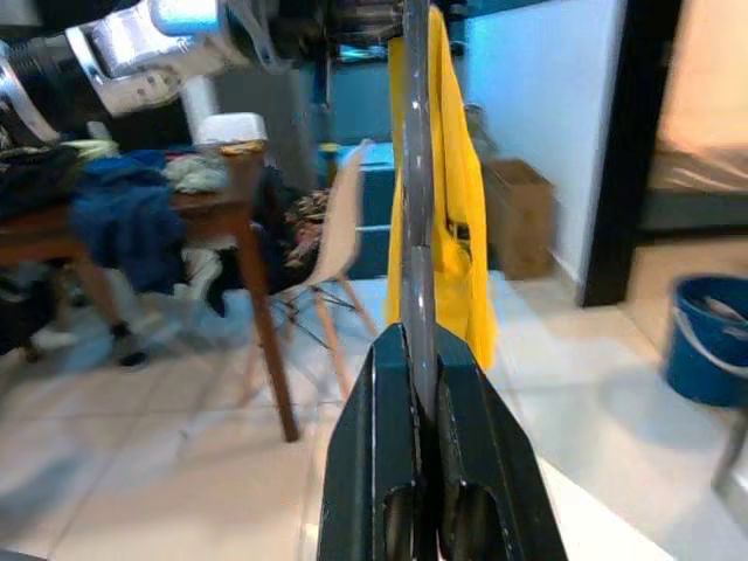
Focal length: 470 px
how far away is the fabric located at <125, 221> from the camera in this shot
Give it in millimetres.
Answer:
The depth is 886 mm.
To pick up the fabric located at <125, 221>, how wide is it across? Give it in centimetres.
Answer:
That'd be about 20 cm.
